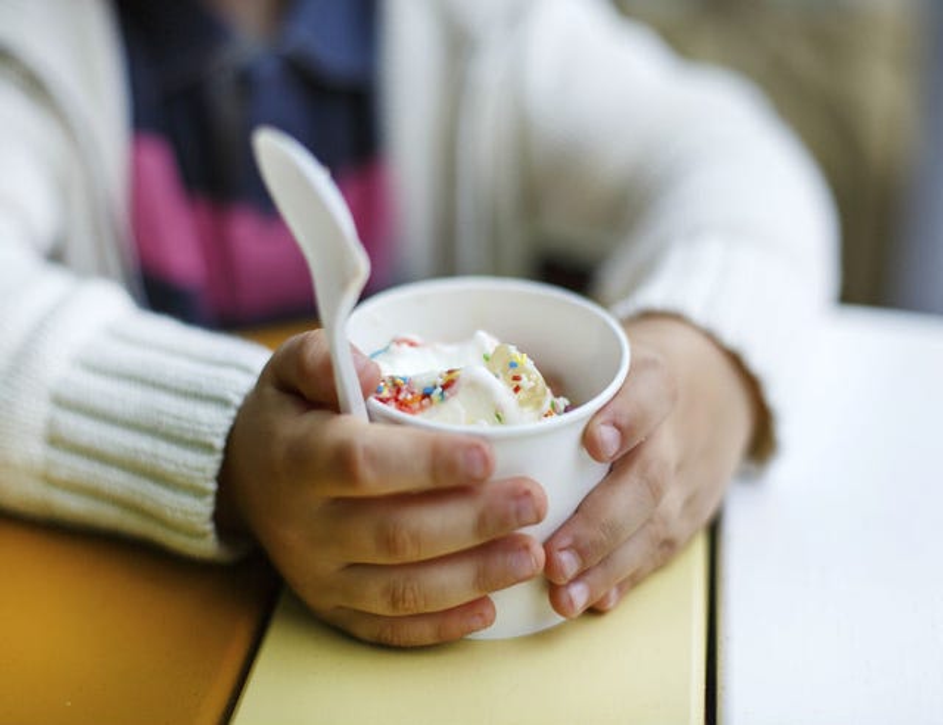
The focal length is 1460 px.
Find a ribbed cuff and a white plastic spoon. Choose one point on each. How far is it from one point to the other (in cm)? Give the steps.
Ribbed cuff: pixel (148, 431), depth ≈ 43.7 cm
White plastic spoon: pixel (320, 245), depth ≈ 36.2 cm
Offset across the image ≈ 7.7 cm
Depth offset = 43.7 - 36.2 = 7.5 cm
Straight-line distance = sqrt(offset across the image^2 + depth offset^2) = sqrt(7.7^2 + 7.5^2) = 10.7 cm
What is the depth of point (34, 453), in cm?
44.8
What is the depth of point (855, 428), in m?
0.516
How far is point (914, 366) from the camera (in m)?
0.554
